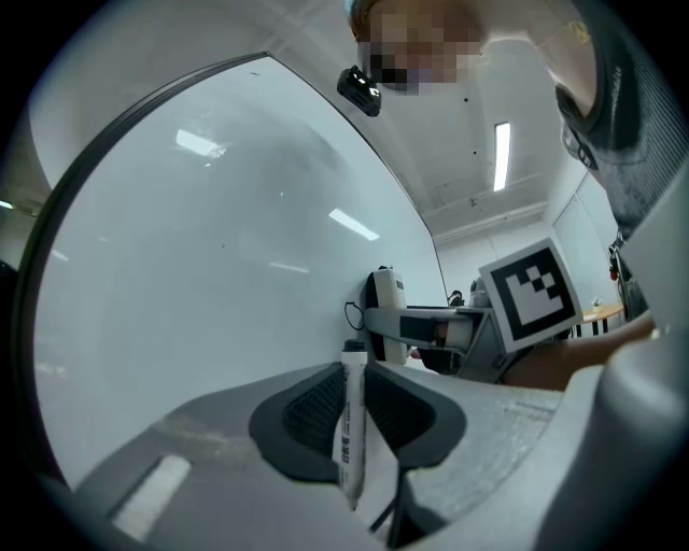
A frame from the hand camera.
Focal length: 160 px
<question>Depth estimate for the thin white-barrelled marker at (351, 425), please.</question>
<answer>~3.5 inches</answer>
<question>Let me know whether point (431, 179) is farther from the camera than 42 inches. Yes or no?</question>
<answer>Yes</answer>
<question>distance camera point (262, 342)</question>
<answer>~3.8 inches</answer>
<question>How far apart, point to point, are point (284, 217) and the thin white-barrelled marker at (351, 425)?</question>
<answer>~7.0 inches</answer>
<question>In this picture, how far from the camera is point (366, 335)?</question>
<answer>~7.4 inches</answer>
